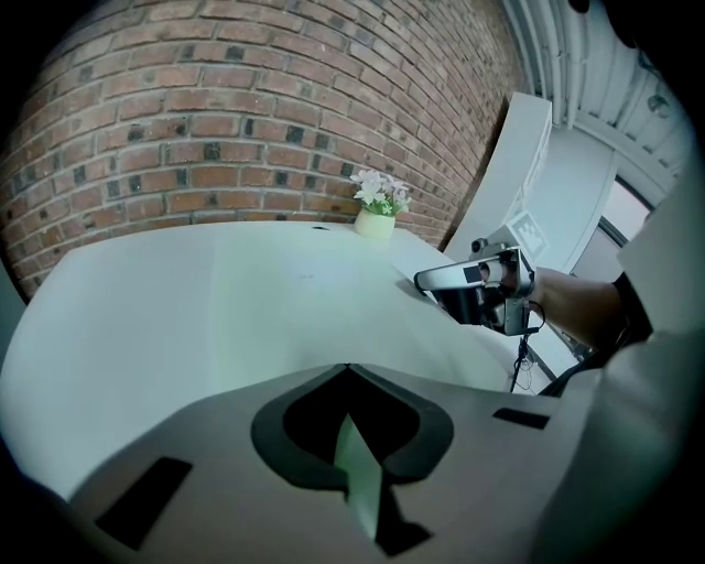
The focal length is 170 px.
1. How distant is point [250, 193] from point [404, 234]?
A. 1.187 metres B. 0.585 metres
B
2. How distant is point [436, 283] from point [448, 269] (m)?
0.022 metres
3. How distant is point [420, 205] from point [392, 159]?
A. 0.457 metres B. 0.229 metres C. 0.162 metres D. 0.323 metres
D
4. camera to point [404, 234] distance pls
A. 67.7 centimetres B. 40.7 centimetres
A
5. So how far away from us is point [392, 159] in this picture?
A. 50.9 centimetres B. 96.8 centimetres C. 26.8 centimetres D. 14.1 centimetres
A
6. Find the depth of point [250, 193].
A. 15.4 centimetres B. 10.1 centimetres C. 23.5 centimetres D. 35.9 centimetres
D
